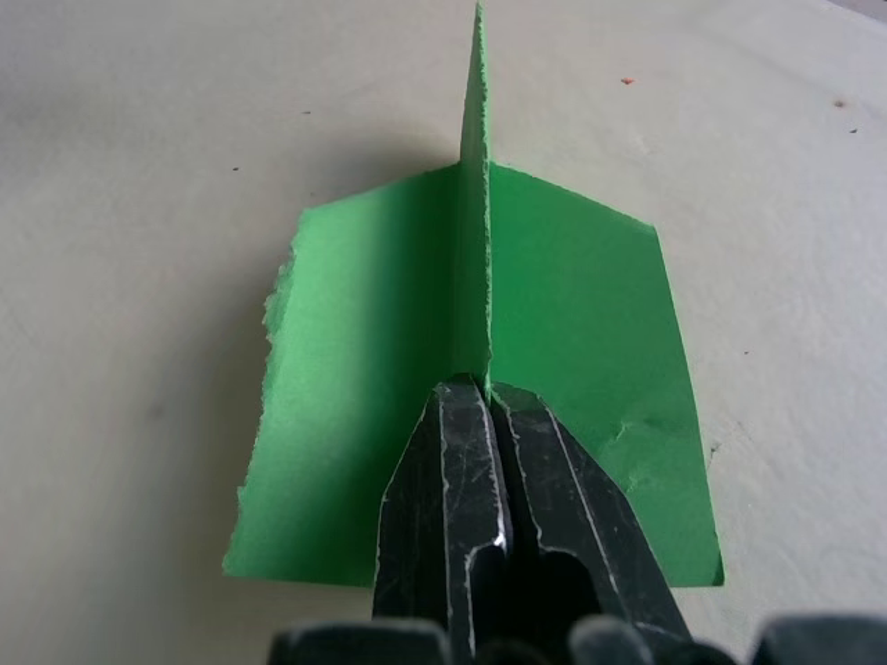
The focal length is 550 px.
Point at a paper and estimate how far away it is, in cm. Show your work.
Pixel: (435, 273)
Endpoints: (272, 297), (670, 297)
Size in pixels = 670 - 272 = 398 px
Physical size ≈ 9.6 cm
Depth = focal length · physical size / size in pixels = 550 · 9.6 / 398 = 13.3 cm
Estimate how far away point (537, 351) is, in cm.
11.9
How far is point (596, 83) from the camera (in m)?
0.190
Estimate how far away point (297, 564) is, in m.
0.095
